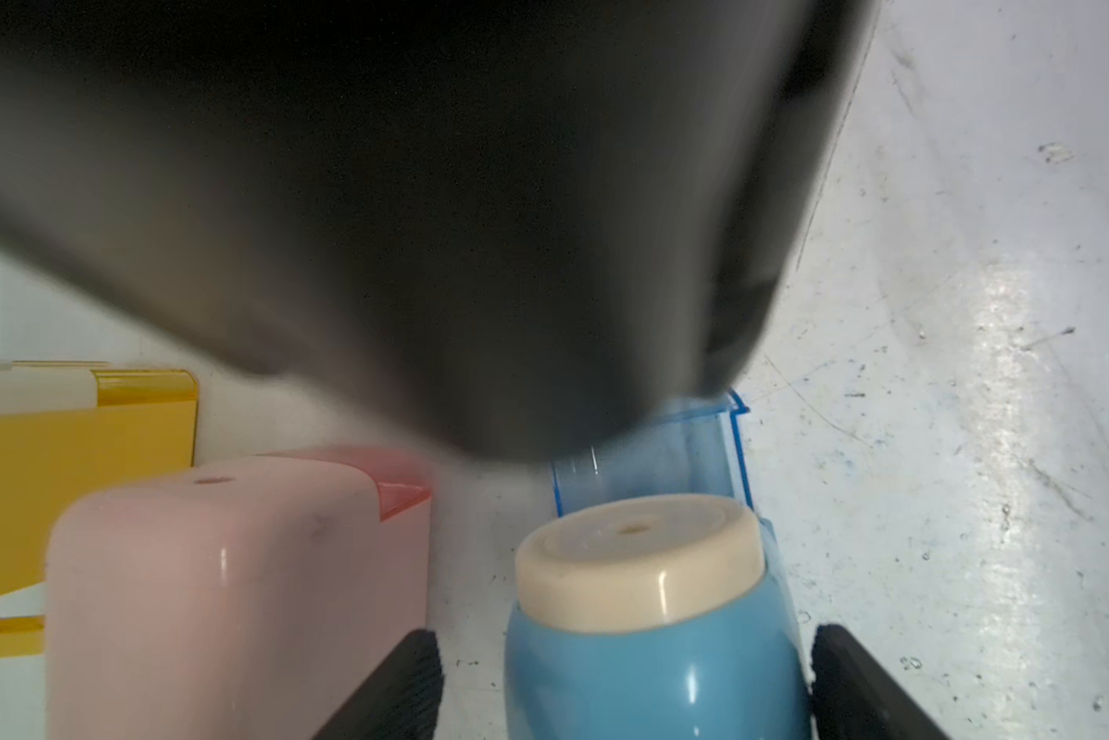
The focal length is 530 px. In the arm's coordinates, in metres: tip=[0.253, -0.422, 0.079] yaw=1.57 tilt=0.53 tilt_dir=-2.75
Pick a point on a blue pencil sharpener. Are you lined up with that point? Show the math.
Blue pencil sharpener: at (653, 687)
Where the gripper would land: (639, 527)
Offset right in the image ≈ 0.014 m
Offset up in the image ≈ 0.008 m (measured parallel to the ground, though from here the point appears below the landing spot)
Image right, in the arm's axes = (cos(yaw), sin(yaw)) = (cos(1.57), sin(1.57)) = (0.001, 1.000)
Image up, in the arm's axes = (-sin(yaw), cos(yaw)) = (-1.000, 0.001)
Move = offset right * image right + offset up * image up = 0.014 * (0.001, 1.000) + 0.008 * (-1.000, 0.001) = (-0.008, 0.014) m
Target = tip + move = (0.253, -0.422) + (-0.008, 0.014) = (0.245, -0.408) m
Distance to move = sqrt((-0.008)^2 + 0.014^2) = 0.016 m
Lined up (within 0.02 m)? 0.016 < 0.02, so yes
